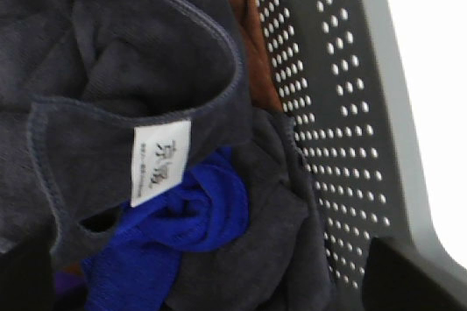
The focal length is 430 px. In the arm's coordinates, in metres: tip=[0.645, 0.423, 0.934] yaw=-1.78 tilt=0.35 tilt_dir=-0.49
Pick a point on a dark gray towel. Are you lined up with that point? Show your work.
Dark gray towel: pixel (104, 60)
Where the gripper would land: (180, 202)
Gap right in the image: about -0.039 m
Gap up in the image: about 0.073 m
Image right, in the arm's axes = (cos(yaw), sin(yaw)) = (cos(-1.78), sin(-1.78)) = (-0.208, -0.978)
Image up, in the arm's axes = (-sin(yaw), cos(yaw)) = (0.978, -0.208)
Move = gap right * image right + gap up * image up = -0.039 * (-0.208, -0.978) + 0.073 * (0.978, -0.208) = (0.080, 0.023) m
Goal = tip + move = (0.645, 0.423) + (0.080, 0.023) = (0.725, 0.446) m
Distance to move = sqrt(0.080^2 + 0.023^2) = 0.083 m
Lined up (within 0.02 m)? 0.083 >= 0.02, so no
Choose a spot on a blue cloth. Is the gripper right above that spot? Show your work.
Blue cloth: pixel (166, 236)
Where the gripper would land: (180, 202)
Gap right in the image: about -0.009 m
Gap up in the image: about -0.020 m
Image right, in the arm's axes = (cos(yaw), sin(yaw)) = (cos(-1.78), sin(-1.78)) = (-0.208, -0.978)
Image up, in the arm's axes = (-sin(yaw), cos(yaw)) = (0.978, -0.208)
Move = gap right * image right + gap up * image up = -0.009 * (-0.208, -0.978) + (-0.020) * (0.978, -0.208) = (-0.018, 0.013) m
Goal = tip + move = (0.645, 0.423) + (-0.018, 0.013) = (0.627, 0.436) m
Distance to move = sqrt((-0.018)^2 + 0.013^2) = 0.022 m
Lined up (within 0.02 m)? 0.022 >= 0.02, so no
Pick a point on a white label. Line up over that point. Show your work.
White label: pixel (160, 159)
Where the gripper would land: (180, 202)
Gap right in the image: about -0.013 m
Gap up in the image: about 0.028 m
Image right, in the arm's axes = (cos(yaw), sin(yaw)) = (cos(-1.78), sin(-1.78)) = (-0.208, -0.978)
Image up, in the arm's axes = (-sin(yaw), cos(yaw)) = (0.978, -0.208)
Move = gap right * image right + gap up * image up = -0.013 * (-0.208, -0.978) + 0.028 * (0.978, -0.208) = (0.030, 0.007) m
Goal = tip + move = (0.645, 0.423) + (0.030, 0.007) = (0.675, 0.430) m
Distance to move = sqrt(0.030^2 + 0.007^2) = 0.031 m
Lined up already (within 0.02 m)? 0.031 >= 0.02, so no
